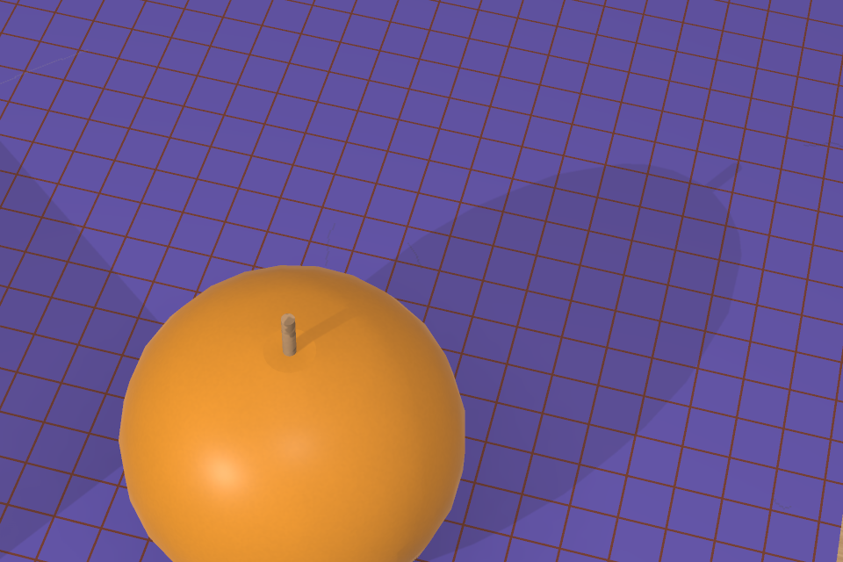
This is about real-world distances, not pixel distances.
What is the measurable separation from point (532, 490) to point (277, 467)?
8.1 centimetres

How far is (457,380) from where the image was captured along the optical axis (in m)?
0.39

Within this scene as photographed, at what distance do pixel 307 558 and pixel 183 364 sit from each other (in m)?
0.04

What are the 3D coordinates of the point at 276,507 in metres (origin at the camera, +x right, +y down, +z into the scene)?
(-0.026, 0.040, 0.316)

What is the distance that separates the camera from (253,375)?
32.0cm

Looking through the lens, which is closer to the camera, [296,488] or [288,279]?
[296,488]

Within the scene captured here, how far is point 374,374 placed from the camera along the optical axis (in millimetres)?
323

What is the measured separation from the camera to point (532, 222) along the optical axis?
419 mm

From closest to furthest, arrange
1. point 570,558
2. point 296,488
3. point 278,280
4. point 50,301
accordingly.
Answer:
point 296,488, point 278,280, point 570,558, point 50,301

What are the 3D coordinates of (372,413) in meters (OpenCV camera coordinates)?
(-0.009, 0.024, 0.320)

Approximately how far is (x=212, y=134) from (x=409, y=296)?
6.7 cm

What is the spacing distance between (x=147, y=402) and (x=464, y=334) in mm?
95

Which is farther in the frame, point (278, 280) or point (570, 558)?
point (570, 558)

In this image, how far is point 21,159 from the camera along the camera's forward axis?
425 mm

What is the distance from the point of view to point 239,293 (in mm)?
334

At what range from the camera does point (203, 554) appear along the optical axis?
1.067ft

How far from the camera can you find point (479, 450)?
383 mm

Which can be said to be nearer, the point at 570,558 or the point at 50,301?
the point at 570,558

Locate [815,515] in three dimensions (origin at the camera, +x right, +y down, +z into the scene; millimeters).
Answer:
(83, 50, 377)

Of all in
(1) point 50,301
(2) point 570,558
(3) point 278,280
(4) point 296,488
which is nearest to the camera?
(4) point 296,488

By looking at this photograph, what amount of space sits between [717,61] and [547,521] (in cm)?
14.0

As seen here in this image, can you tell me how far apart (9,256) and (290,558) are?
126 mm

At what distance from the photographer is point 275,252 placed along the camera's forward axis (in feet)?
1.35
